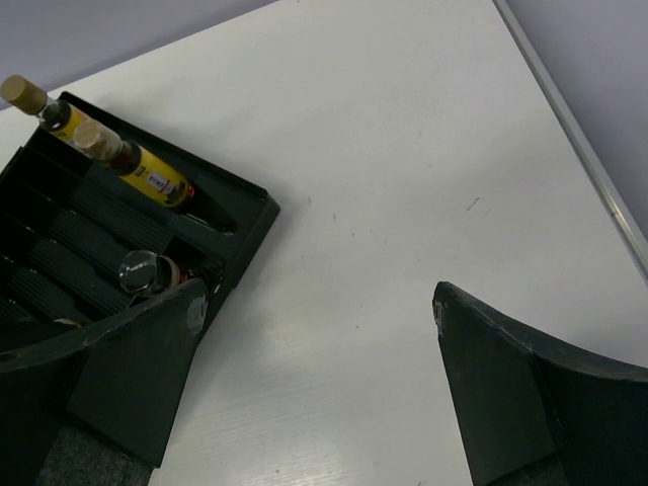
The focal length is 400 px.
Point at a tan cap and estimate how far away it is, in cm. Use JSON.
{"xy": [18, 91], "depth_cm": 36.9}
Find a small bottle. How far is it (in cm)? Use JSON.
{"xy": [127, 159], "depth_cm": 37.6}
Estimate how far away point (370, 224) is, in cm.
44.2
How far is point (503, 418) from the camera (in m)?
0.088
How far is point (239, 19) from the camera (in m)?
0.546
